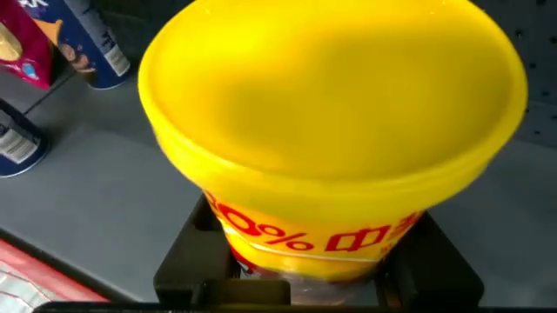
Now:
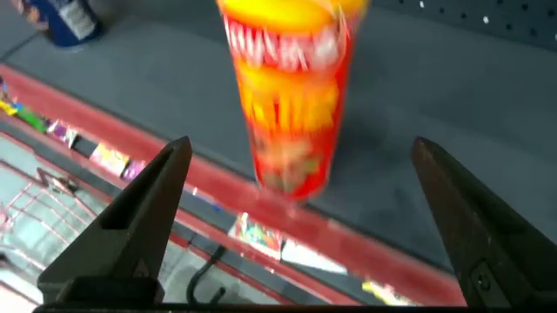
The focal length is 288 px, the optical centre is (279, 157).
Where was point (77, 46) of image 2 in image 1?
[18, 172]
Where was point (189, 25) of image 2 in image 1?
[143, 133]
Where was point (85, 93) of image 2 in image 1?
[19, 234]
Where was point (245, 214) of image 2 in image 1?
out of view
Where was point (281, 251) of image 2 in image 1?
out of view
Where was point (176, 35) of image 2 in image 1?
[128, 147]
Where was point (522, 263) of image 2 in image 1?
on the gripper
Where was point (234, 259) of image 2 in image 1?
out of view
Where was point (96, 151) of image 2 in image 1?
hidden
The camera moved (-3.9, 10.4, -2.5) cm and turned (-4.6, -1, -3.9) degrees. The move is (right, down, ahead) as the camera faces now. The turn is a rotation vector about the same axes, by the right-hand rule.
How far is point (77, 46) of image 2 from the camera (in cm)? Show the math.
Match in image 1: (18, 172)
Lens distortion: small
Without the rotation = (18, 172) rotated by (4.6, 1, 3.9) degrees = (27, 131)
Disparity in y = 131 - 46 = 85 px
Pixels from centre = 131 - 157 = -26 px
Depth = (focal length * move down - pixels from centre * move ahead) / disparity = (288 * 10.4 - (-26) * (-2.5)) / 85 = (2995.2 - 65) / 85 = 2930.2 / 85 = 34.5 cm
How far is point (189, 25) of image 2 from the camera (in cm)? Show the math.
Match in image 1: (143, 133)
Lens distortion: small
Without the rotation = (143, 133) rotated by (4.6, 1, 3.9) degrees = (150, 101)
Disparity in y = 101 - 25 = 76 px
Pixels from centre = 101 - 157 = -56 px
Depth = (focal length * move down - pixels from centre * move ahead) / disparity = (288 * 10.4 - (-56) * (-2.5)) / 76 = (2995.2 - 140) / 76 = 2855.2 / 76 = 37.6 cm
